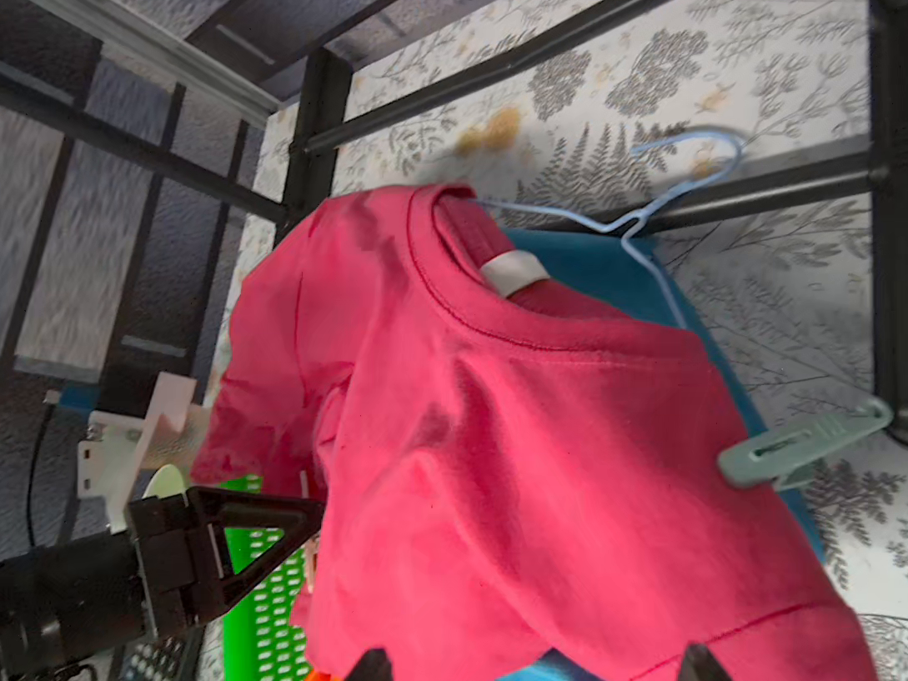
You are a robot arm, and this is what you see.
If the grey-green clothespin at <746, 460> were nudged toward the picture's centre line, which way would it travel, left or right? left
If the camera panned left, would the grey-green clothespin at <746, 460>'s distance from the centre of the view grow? yes
